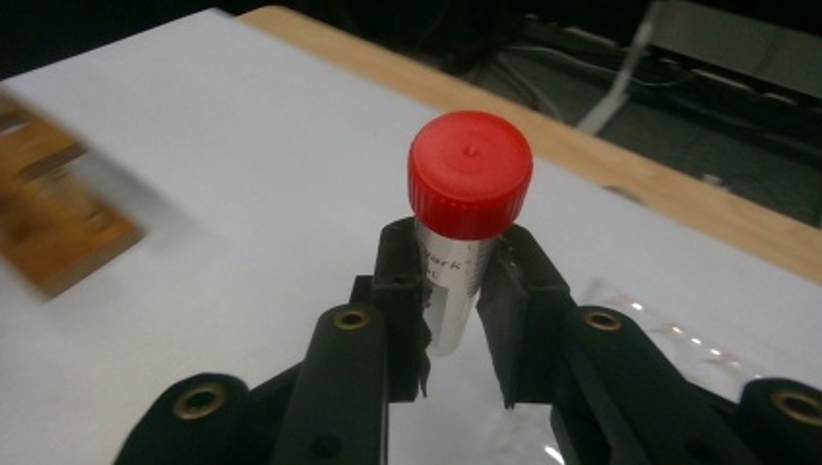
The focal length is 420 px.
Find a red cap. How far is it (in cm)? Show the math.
Pixel: (470, 157)
Edges: (471, 111), (471, 239)
Size in the image = 239 - 111 = 128 px
True size ≈ 2.2 cm
Depth = focal length × true size / size in the image = 420 × 2.2 / 128 = 7.2 cm
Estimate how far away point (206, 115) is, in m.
0.40
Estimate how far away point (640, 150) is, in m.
1.41
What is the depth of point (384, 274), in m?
0.08
